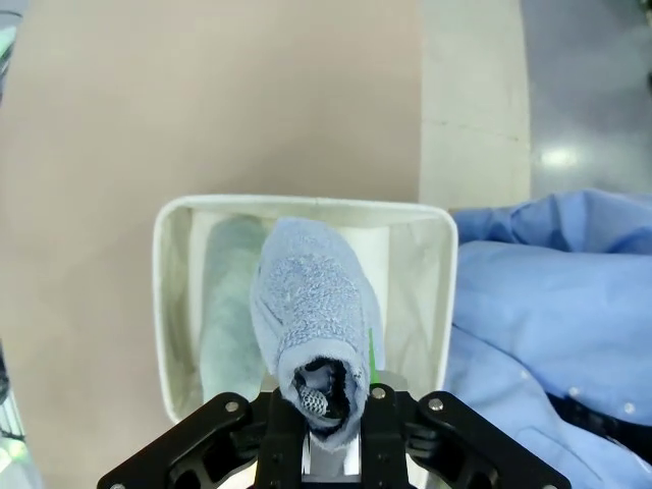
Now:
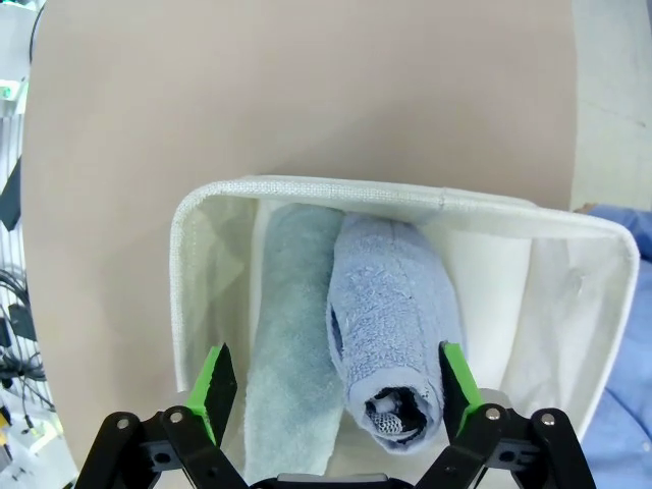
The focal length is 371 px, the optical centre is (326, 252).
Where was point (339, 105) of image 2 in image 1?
[250, 144]
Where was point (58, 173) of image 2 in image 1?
[28, 196]
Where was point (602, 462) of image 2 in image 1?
[487, 403]
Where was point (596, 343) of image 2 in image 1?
[440, 292]
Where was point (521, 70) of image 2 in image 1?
[380, 113]
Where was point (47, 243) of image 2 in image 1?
[16, 256]
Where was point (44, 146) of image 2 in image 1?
[15, 172]
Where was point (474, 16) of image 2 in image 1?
[347, 75]
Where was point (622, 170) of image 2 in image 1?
[501, 181]
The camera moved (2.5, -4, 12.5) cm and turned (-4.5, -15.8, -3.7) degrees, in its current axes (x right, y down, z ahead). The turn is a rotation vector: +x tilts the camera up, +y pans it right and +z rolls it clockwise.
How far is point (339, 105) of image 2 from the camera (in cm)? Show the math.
Same point in image 1: (250, 144)
Lens distortion: too large to triangulate
Depth by eye ≈ 29.5 cm
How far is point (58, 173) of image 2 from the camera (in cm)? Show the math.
Same point in image 1: (28, 196)
Lens distortion: too large to triangulate
Depth by eye ≈ 32.1 cm
